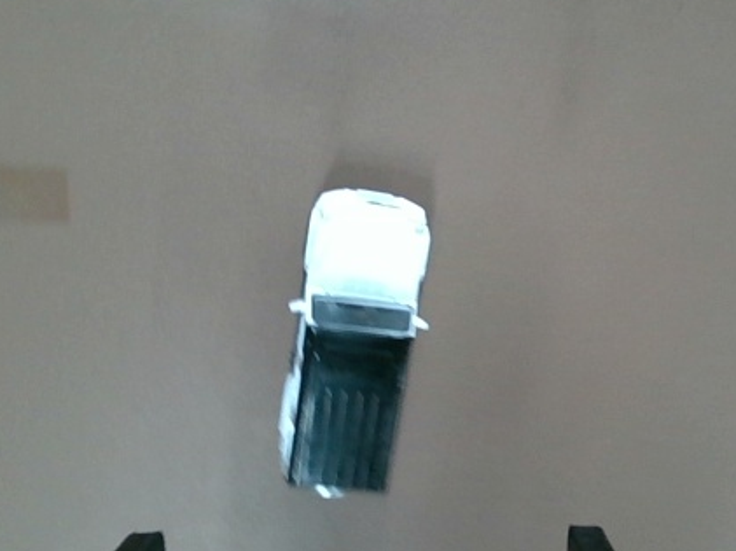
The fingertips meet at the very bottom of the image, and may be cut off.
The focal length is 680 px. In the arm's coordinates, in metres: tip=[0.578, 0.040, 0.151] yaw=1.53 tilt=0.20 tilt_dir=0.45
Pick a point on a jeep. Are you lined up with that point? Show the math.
Jeep: pixel (354, 368)
Spot straight below the gripper: (359, 368)
Offset right in the picture: about -0.002 m
Offset up in the picture: about 0.001 m
Picture right, in the arm's axes = (cos(yaw), sin(yaw)) = (cos(1.53), sin(1.53)) = (0.041, 0.999)
Picture up, in the arm's axes = (-sin(yaw), cos(yaw)) = (-0.999, 0.041)
Move = offset right * picture right + offset up * picture up = -0.002 * (0.041, 0.999) + 0.001 * (-0.999, 0.041) = (-0.001, -0.002) m
New position = tip + move = (0.578, 0.040) + (-0.001, -0.002) = (0.577, 0.038) m
Length of the move = sqrt((-0.001)^2 + (-0.002)^2) = 0.002 m
Lined up (within 0.02 m)? 0.002 < 0.02, so yes
